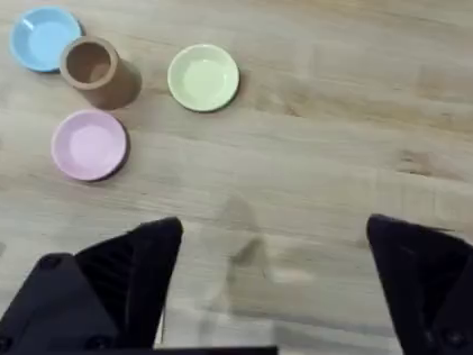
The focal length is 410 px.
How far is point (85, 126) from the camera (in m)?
0.453
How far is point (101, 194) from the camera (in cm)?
44.8
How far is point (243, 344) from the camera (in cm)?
42.8
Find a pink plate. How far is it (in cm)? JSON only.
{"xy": [90, 135], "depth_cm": 45.2}
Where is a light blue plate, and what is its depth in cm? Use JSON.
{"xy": [45, 32], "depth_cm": 47.1}
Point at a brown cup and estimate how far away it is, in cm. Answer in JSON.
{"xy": [115, 89], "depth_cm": 42.8}
